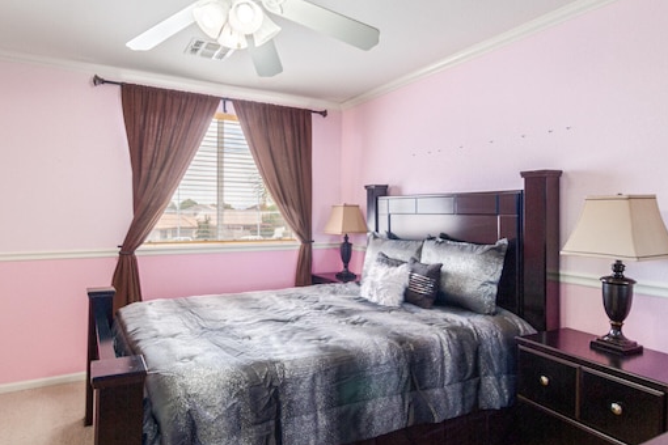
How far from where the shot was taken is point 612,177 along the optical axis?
8.22 feet

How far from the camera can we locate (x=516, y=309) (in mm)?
2845

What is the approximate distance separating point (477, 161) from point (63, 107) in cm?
329

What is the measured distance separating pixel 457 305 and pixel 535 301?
0.45 m

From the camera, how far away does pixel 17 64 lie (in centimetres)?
316

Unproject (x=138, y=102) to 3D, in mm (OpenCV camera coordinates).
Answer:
(-1683, -1029, 3592)

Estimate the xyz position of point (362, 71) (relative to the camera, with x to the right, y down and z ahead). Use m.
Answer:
(0.24, -1.31, 3.74)

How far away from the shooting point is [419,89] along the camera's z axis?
3.80 meters

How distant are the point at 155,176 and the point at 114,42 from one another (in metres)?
1.12

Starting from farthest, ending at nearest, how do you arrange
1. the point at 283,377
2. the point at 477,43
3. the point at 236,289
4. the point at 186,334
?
1. the point at 236,289
2. the point at 477,43
3. the point at 186,334
4. the point at 283,377

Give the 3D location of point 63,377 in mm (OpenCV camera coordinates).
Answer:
(-2180, 1250, 3359)

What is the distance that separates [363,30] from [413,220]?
1957mm

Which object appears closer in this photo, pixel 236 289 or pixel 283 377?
pixel 283 377

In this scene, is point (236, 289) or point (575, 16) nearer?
point (575, 16)

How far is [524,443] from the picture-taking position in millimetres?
2287

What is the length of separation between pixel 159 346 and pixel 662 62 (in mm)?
2867

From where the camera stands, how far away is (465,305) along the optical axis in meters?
2.79

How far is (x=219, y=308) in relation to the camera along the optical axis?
2.82 metres

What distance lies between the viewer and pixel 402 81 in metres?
3.93

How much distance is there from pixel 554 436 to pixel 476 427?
15.0 inches

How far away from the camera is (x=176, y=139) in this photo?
148 inches

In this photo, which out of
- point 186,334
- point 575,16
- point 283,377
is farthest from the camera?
point 575,16
